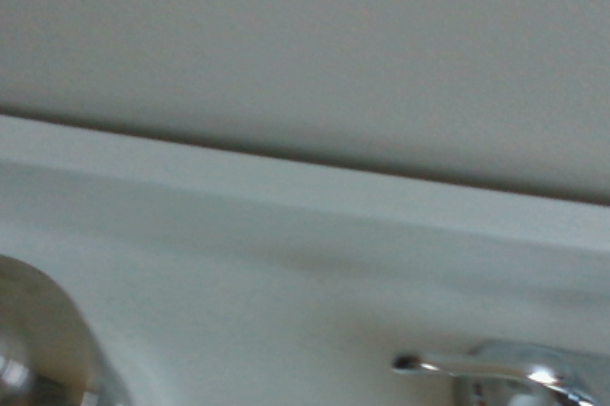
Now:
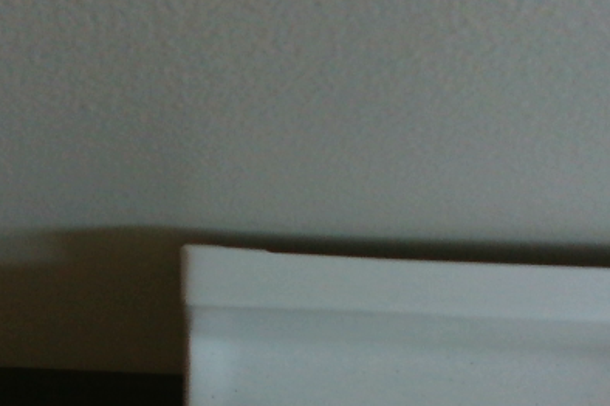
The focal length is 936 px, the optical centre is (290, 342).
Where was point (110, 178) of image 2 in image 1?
out of view
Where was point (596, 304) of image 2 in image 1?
[244, 182]
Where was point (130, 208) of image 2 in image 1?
out of view
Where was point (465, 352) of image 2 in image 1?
[172, 248]
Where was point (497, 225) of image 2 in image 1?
[158, 103]
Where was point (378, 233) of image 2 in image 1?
[67, 107]
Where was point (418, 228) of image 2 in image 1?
[95, 102]
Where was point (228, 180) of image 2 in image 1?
out of view
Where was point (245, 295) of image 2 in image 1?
out of view
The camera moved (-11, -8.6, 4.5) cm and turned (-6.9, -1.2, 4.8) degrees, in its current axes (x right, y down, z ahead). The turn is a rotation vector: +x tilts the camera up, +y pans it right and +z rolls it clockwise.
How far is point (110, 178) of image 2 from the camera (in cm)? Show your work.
Match in image 1: out of view, so can't triangulate
Depth by eye ≈ 24.6 cm
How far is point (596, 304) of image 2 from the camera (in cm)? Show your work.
Match in image 1: (244, 182)
Lens distortion: small
With the camera's turn undone = (244, 182) rotated by (6.9, 1.2, -4.8) degrees = (244, 67)
Disparity in x = 244 - 596 = -352 px
Pixels from centre = 244 - 290 = -46 px
Depth = (focal length · move right - pixels from centre · move ahead) / disparity = (936 · (-11) - (-46) · 4.5) / (-352) = (-10296 - (-207)) / (-352) = -10089 / (-352) = 28.7 cm
